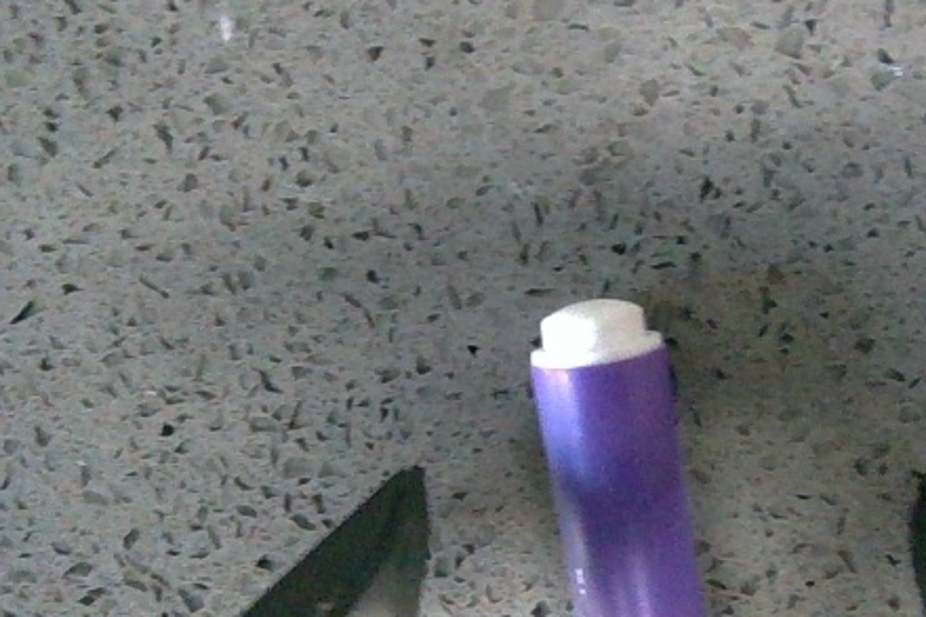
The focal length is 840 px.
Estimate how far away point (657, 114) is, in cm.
9.9
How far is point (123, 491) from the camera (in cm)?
10.7
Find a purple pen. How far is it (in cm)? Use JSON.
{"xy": [600, 367], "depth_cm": 9.1}
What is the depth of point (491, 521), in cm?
10.5
